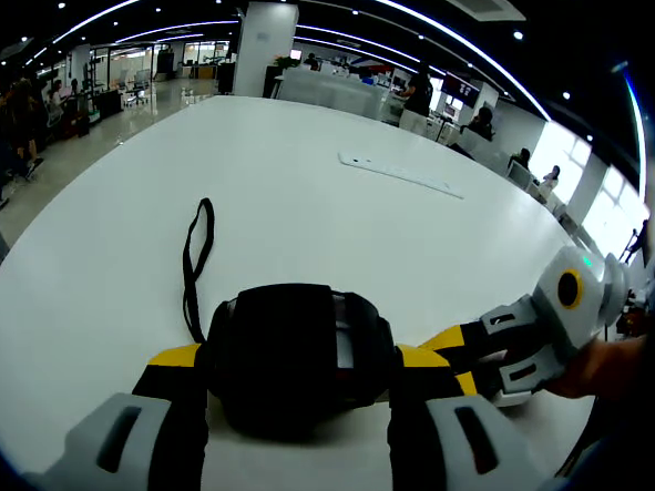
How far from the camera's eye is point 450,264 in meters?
0.263

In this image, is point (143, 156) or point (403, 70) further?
point (403, 70)

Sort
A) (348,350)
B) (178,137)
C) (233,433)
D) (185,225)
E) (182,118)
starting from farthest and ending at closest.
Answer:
(182,118) > (178,137) > (185,225) > (233,433) > (348,350)

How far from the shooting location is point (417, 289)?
217 mm

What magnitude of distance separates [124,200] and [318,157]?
1.032ft

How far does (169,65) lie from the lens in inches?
139.12

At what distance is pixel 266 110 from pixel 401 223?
0.571 metres

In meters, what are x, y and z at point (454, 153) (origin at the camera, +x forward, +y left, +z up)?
(0.913, -0.602, 0.421)

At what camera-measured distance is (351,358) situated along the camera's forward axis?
71 mm

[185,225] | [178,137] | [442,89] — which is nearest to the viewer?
[185,225]

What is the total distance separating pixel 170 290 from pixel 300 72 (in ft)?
3.364

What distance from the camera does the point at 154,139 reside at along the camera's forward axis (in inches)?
13.13

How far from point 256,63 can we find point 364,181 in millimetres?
5163

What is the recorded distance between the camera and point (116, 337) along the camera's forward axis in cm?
10.4

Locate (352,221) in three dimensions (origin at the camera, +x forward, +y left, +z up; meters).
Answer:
(0.272, -0.030, 0.028)

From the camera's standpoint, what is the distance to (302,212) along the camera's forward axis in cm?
26.0

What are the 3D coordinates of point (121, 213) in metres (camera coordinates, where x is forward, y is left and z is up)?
(0.184, 0.229, 0.036)

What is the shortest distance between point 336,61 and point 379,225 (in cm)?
696.3

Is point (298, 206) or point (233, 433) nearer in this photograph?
point (233, 433)

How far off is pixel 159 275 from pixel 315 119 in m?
0.636

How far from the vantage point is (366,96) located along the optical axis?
861 millimetres

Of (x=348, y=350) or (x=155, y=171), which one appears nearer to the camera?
(x=348, y=350)

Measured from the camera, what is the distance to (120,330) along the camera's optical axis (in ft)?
0.357
